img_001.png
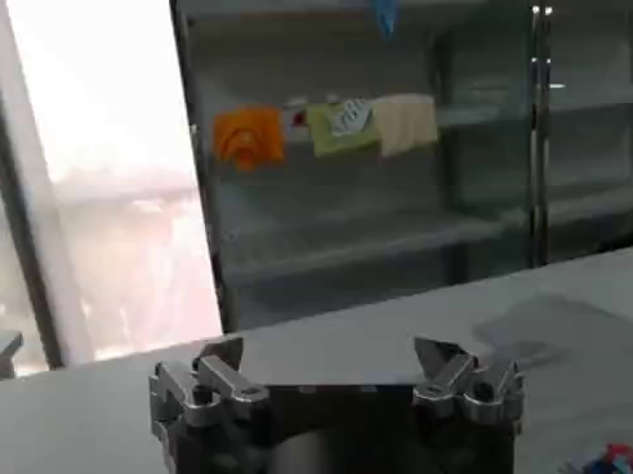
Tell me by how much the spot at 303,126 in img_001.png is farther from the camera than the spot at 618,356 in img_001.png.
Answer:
70.3cm
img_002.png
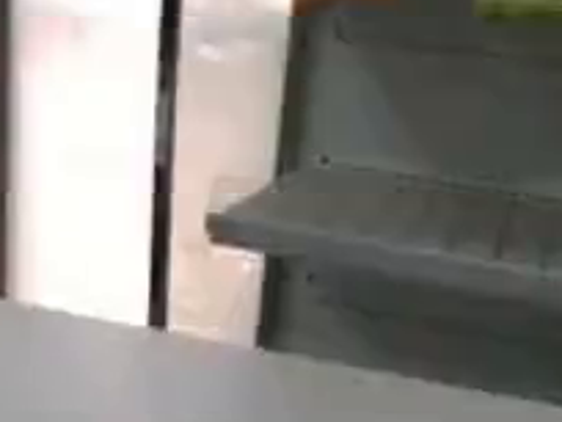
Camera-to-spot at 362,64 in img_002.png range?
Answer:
146.9cm
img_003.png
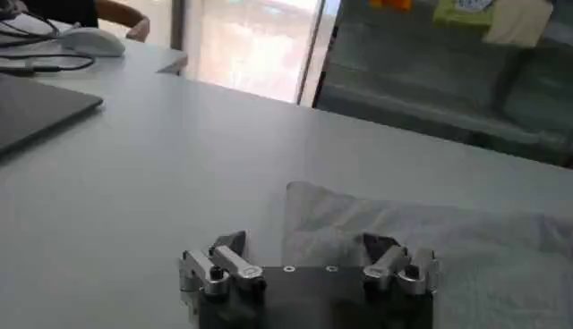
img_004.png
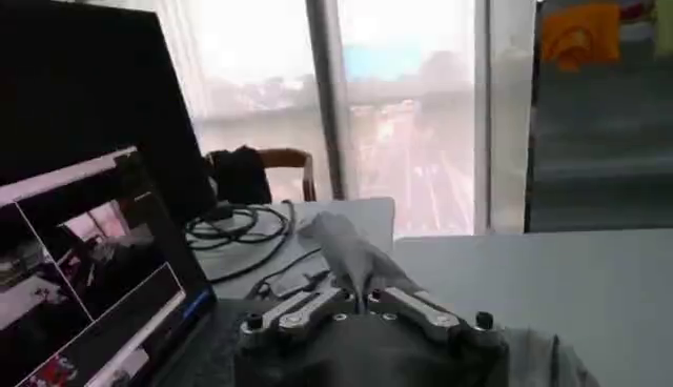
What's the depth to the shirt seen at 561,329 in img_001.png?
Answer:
56.5cm
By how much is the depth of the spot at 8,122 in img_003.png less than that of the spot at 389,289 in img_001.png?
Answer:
144.7cm
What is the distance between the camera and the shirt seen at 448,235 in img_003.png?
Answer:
28.3cm
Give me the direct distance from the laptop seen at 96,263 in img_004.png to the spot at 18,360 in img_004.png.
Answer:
9.3cm
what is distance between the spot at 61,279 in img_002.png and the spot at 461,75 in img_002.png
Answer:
100.6cm
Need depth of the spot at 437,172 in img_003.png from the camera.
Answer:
43.6cm
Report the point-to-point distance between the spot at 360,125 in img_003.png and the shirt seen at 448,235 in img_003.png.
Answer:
29.2cm
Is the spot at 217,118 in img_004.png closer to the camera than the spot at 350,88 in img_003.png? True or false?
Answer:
False
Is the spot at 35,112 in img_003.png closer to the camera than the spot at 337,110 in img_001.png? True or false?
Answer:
True
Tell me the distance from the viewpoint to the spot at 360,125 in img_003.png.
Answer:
53.7cm
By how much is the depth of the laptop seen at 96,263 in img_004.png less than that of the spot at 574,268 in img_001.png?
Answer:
43.6cm
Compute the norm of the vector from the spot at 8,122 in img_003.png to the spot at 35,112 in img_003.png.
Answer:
2.9cm
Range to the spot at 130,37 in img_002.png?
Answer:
183.9cm
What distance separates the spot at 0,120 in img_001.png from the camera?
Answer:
150.3cm
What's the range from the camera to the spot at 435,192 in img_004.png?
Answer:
174.2cm
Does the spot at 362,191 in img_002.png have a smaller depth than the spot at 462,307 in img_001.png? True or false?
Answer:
False
